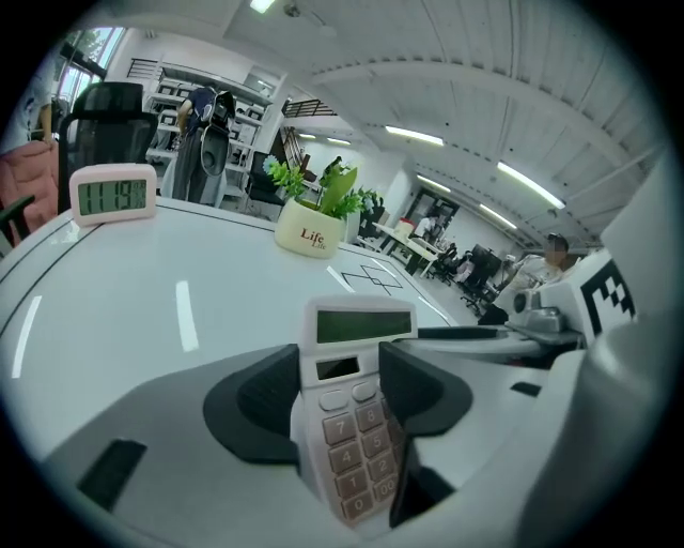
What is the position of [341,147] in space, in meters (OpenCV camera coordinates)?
(0.024, -3.945, 4.417)

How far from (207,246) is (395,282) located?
14.37 inches

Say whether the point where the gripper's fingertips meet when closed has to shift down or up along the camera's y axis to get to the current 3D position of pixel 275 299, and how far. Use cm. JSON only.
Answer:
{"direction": "up", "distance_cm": 2.2}

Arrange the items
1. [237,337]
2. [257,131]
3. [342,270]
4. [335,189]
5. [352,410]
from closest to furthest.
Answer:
1. [352,410]
2. [237,337]
3. [335,189]
4. [342,270]
5. [257,131]

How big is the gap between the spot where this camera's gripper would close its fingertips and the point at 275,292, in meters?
0.112

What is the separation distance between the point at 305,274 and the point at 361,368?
0.173 metres

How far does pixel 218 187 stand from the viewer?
1.480 m

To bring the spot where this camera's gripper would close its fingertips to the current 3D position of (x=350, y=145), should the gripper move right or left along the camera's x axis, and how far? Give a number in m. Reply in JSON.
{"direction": "right", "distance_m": 0.285}

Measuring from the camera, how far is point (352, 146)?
4.315 meters

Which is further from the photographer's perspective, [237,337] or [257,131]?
[257,131]

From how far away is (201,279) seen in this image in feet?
0.455

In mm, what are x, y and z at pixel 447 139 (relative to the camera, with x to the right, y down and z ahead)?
(2119, -2610, 2330)

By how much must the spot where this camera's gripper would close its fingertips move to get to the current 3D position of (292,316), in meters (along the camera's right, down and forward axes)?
(-0.059, -0.005, 0.053)

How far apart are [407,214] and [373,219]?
2.786 metres

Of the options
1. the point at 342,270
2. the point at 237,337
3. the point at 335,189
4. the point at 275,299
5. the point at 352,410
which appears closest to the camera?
the point at 352,410

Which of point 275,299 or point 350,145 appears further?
point 350,145

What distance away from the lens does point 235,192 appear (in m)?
2.294

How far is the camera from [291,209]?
0.819 ft

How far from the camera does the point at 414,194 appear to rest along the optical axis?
15.560 feet

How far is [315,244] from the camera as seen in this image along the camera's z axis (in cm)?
27.2

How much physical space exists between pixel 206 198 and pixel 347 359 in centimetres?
220.9

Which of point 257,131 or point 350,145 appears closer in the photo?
point 257,131

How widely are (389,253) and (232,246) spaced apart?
2.030 meters

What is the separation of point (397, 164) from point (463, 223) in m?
2.735

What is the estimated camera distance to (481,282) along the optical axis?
13.091 feet

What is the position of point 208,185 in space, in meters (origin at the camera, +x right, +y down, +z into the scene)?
(-1.440, -0.930, 1.351)

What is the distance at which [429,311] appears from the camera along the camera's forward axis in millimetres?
312
